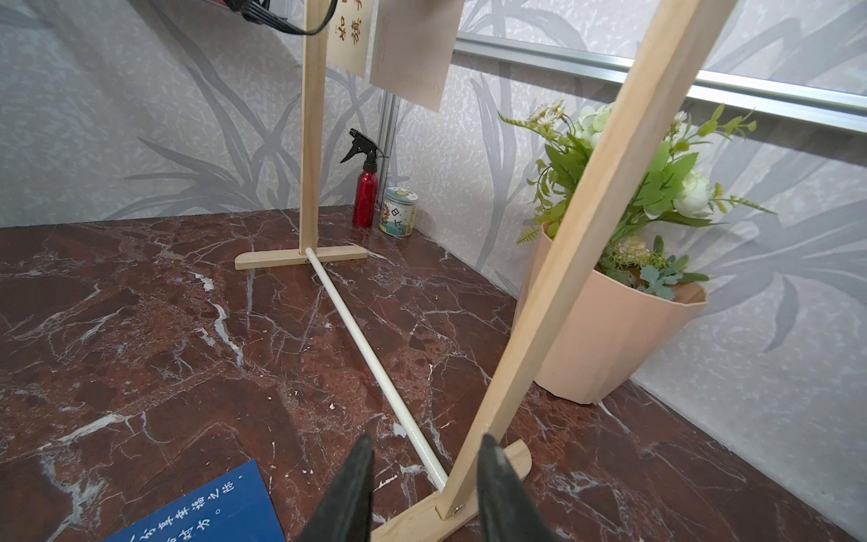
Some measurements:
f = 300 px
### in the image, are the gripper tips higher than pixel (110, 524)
Yep.

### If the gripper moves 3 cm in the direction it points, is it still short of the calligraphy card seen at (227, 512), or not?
yep

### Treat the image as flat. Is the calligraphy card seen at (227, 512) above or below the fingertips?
The calligraphy card seen at (227, 512) appears below the fingertips in the image.

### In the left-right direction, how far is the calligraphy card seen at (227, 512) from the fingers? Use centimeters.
Just about 15.3 cm left.

